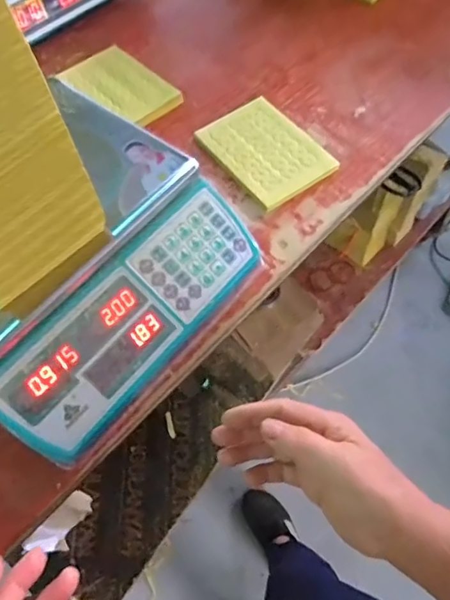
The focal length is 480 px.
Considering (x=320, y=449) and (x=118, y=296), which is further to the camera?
(x=118, y=296)

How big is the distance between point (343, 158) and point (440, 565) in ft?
1.544

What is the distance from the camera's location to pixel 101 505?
932 mm

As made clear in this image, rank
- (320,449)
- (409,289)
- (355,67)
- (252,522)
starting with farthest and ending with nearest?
(409,289)
(252,522)
(355,67)
(320,449)

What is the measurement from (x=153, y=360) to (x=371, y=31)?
623mm

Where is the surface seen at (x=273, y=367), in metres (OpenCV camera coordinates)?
(0.103, 0.142, 1.014)

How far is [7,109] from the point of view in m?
0.321

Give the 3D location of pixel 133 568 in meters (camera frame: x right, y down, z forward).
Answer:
(-0.167, 0.487, 0.874)

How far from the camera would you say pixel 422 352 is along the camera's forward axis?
1388mm

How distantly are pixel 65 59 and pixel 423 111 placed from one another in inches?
20.55

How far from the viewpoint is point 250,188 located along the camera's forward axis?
0.593 metres

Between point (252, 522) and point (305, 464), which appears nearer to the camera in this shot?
point (305, 464)

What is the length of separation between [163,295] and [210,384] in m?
0.571

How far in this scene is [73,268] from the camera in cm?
44.0

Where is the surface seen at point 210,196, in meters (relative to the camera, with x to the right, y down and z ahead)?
(-0.015, -0.109, 0.506)

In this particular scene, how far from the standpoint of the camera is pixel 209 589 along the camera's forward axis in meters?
1.166

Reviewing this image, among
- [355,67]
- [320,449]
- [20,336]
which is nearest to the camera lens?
[320,449]

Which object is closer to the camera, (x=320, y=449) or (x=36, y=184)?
(x=320, y=449)

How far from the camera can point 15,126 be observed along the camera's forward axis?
33.1 centimetres

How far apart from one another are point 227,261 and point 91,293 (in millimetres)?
141

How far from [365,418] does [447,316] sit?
16.78 inches

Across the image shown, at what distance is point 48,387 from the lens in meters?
0.422

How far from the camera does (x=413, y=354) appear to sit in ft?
4.525
